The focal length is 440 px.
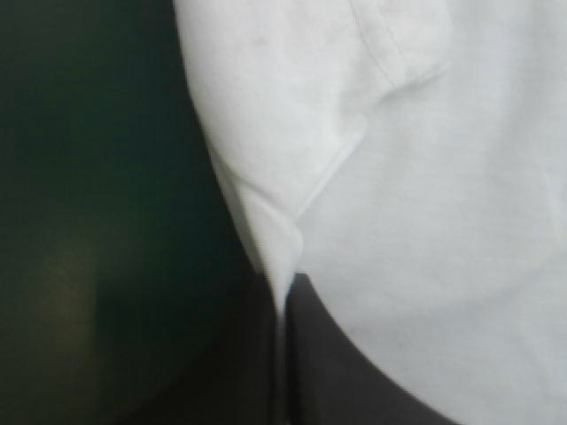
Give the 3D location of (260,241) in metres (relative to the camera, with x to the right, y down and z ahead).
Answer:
(-0.005, 0.014, 0.118)

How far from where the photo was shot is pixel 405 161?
5.01 inches

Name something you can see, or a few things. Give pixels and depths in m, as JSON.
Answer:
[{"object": "T-shirt", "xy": [443, 220], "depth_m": 0.127}]

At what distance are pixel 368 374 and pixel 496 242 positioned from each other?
0.07 metres

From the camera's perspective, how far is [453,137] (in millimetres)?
128

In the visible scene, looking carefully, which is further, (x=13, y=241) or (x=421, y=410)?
(x=13, y=241)

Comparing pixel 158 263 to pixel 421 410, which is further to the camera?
pixel 158 263

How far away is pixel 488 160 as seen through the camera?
12.8 cm

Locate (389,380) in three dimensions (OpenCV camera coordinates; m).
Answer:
(0.018, 0.031, 0.071)

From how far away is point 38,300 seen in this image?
0.401 ft

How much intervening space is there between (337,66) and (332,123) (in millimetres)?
16

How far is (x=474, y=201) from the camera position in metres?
0.13

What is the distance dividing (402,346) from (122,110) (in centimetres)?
10.3

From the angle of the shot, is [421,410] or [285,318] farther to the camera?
[285,318]

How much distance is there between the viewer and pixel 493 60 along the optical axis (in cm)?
12.8

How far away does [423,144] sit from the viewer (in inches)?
5.02

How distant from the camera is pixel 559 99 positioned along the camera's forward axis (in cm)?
12.7

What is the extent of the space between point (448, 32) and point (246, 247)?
3.33 inches
